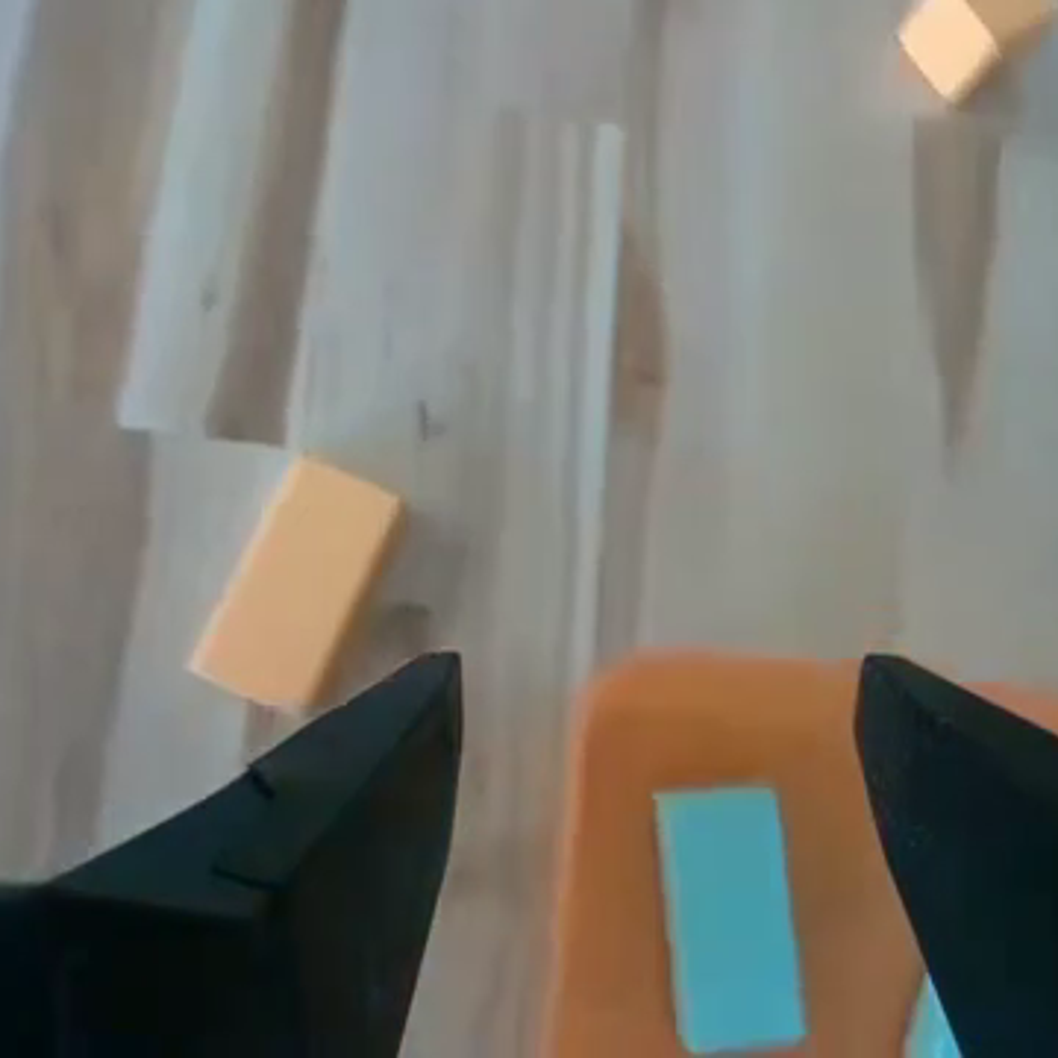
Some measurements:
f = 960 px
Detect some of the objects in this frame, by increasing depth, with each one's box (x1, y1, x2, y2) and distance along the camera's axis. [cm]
- orange block: [191, 458, 403, 708]; 23.6 cm
- teal block: [655, 788, 805, 1055]; 23.8 cm

